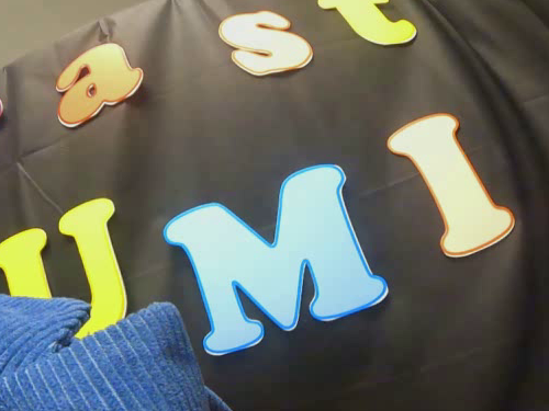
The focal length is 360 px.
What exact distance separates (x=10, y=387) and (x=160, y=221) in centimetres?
55.8

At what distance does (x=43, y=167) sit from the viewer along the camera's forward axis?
25.42 inches

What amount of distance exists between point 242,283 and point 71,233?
35.4 centimetres

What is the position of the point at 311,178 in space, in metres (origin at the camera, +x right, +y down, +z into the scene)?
(0.068, -0.057, 0.640)

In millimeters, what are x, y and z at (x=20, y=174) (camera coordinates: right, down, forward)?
(-558, -103, 640)

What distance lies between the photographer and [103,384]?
8.4cm

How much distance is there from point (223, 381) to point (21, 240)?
533mm

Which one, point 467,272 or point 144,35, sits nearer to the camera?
point 467,272

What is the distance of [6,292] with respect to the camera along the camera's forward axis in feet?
1.855

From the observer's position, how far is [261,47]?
71.8cm

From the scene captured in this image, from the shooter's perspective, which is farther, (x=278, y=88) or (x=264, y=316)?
(x=278, y=88)

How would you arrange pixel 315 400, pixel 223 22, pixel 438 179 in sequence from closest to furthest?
pixel 315 400, pixel 438 179, pixel 223 22

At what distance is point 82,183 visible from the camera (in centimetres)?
63.6

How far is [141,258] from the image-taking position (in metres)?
0.598

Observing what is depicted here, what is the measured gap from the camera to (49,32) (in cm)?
180.8

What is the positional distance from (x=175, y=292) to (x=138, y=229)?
0.150 metres

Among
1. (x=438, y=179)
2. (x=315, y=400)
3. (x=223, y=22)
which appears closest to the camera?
(x=315, y=400)

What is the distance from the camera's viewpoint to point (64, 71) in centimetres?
70.6

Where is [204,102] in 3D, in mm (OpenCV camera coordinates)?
(-130, -242, 681)

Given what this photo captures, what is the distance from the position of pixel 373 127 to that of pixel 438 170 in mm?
154

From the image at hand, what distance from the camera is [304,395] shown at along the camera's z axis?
533mm

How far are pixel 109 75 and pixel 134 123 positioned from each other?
176 millimetres

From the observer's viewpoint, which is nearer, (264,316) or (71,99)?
(264,316)
